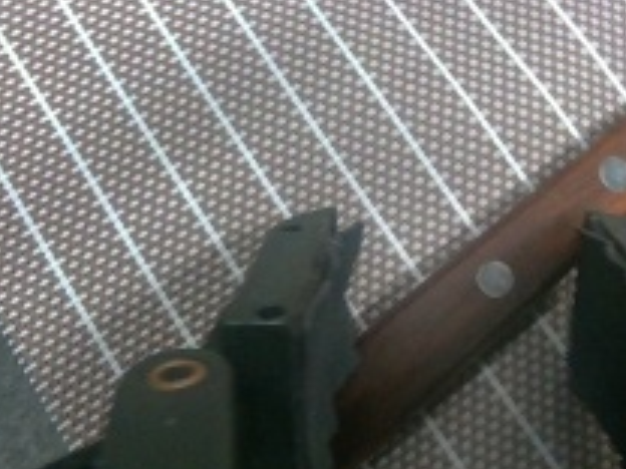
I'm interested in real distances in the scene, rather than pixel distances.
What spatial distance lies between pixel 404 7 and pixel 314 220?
0.167ft

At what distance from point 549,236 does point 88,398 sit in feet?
0.26

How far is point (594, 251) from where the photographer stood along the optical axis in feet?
0.27

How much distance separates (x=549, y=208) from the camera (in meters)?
0.10

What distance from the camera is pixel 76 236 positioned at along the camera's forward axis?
12.0 centimetres

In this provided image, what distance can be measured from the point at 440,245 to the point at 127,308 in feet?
0.18

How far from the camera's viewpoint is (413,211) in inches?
4.48

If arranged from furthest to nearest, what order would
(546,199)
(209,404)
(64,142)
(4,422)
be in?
(4,422) > (64,142) > (546,199) > (209,404)

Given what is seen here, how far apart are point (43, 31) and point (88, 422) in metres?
0.07

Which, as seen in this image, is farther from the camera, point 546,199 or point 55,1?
point 55,1

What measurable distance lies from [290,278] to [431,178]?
0.04 meters

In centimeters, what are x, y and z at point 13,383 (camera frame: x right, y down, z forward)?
(-32.5, 16.4, 76.2)

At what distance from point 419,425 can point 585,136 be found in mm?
59

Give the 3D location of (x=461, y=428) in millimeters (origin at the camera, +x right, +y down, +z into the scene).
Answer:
(25, 32, 105)

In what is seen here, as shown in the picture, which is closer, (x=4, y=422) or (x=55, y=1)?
(x=55, y=1)

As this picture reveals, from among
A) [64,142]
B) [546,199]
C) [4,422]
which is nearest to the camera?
[546,199]

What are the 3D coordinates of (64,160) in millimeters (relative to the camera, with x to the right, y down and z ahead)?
(-43, -13, 123)

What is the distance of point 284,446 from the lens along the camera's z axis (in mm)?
74

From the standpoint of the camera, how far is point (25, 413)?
29.65 inches

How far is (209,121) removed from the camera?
122 millimetres

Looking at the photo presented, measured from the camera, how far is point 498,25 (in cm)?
11.9

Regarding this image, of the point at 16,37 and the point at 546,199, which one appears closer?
the point at 546,199

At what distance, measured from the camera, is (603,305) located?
80 millimetres
